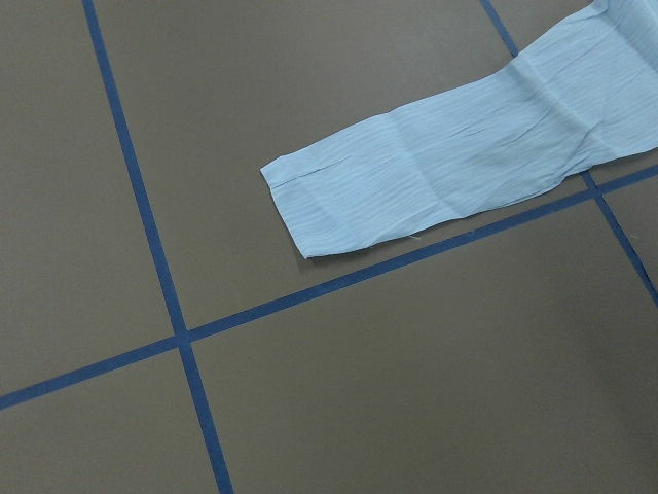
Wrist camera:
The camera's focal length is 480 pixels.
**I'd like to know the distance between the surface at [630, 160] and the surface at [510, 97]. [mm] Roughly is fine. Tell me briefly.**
Roughly 133 mm in a straight line.

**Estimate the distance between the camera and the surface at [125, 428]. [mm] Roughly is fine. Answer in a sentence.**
It's about 362 mm away.

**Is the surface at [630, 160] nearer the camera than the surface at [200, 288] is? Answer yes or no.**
no

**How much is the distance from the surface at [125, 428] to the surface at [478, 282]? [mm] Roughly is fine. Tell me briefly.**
About 309 mm.

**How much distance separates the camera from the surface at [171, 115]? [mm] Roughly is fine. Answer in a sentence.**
The camera is 448 mm from the surface at [171, 115].

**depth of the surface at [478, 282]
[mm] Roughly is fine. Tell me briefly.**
About 419 mm.

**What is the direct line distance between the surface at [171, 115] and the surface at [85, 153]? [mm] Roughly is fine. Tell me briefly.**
approx 83 mm

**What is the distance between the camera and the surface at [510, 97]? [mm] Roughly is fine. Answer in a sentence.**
It's about 482 mm away.

